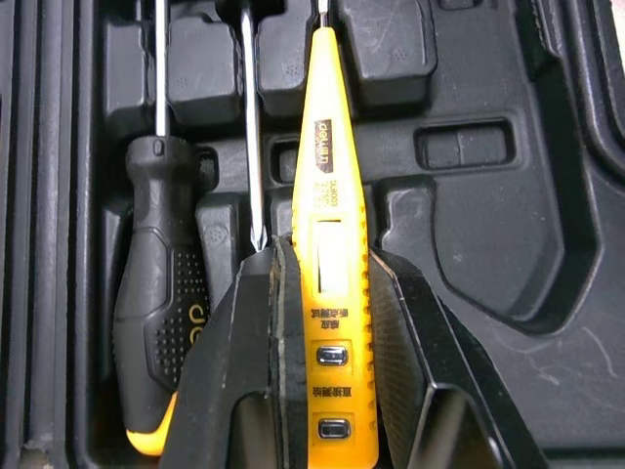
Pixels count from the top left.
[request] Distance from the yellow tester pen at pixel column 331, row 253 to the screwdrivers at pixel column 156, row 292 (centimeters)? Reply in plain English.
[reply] About 4.5 centimetres.
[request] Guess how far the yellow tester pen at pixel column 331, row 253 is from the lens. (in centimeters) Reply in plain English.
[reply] 9.1 centimetres from the camera.
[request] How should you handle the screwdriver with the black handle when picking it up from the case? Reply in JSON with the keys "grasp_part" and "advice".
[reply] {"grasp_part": "handle", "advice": "Grip it firmly around the thick black handle rather than the thin metal shaft, and lift it straight out of the case."}
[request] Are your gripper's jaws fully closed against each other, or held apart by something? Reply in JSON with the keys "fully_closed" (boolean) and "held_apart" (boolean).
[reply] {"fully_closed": false, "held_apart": true}
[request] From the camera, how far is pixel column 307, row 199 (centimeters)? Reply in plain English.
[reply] 9.4 centimetres from the camera.
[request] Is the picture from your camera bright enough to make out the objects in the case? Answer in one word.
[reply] Yes
